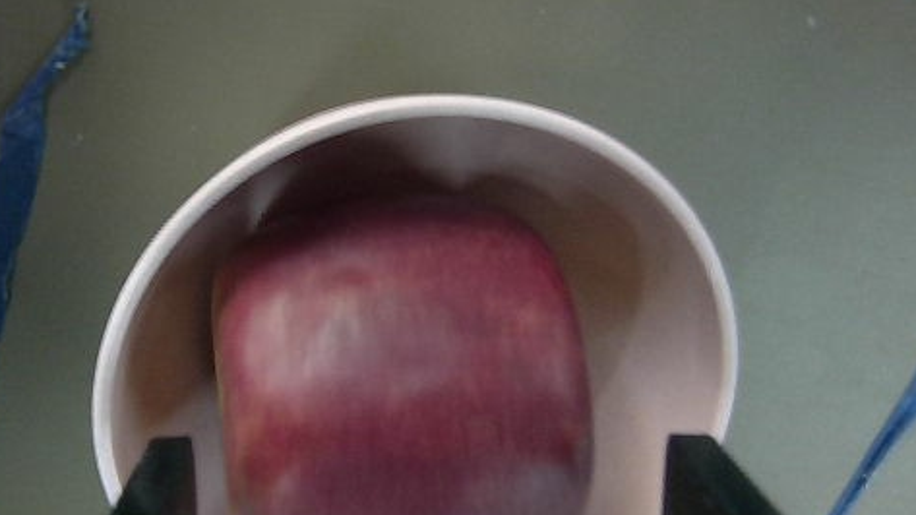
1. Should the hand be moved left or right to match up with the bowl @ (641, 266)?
right
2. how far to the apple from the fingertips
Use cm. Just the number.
2.1
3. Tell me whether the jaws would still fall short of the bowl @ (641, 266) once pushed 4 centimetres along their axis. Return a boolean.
False
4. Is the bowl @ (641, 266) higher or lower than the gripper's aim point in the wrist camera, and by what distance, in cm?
up 3.1
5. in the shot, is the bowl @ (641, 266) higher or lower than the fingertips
Higher
